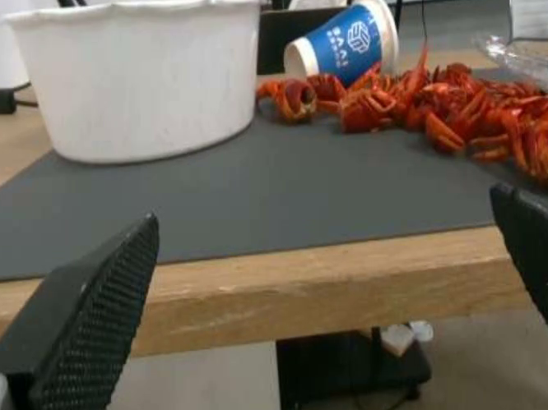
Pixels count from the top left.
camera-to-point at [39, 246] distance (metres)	0.213
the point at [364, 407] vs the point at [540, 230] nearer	point at [540, 230]
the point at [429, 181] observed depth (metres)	0.244
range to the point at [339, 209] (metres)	0.223
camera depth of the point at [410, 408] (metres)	1.128
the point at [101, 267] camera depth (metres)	0.091
